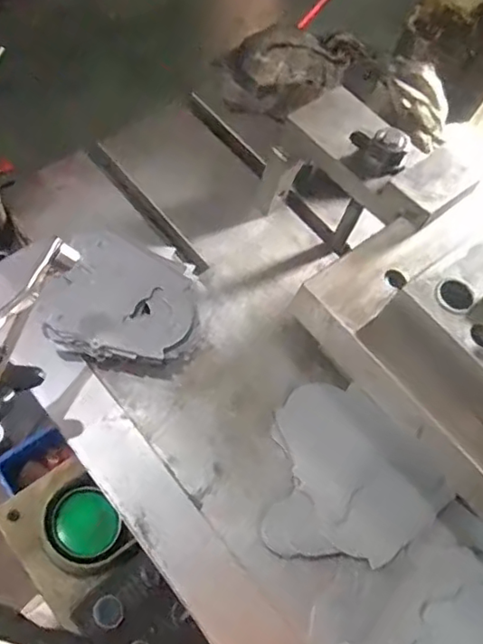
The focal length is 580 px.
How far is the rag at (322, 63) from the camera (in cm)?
76.0
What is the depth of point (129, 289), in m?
0.60
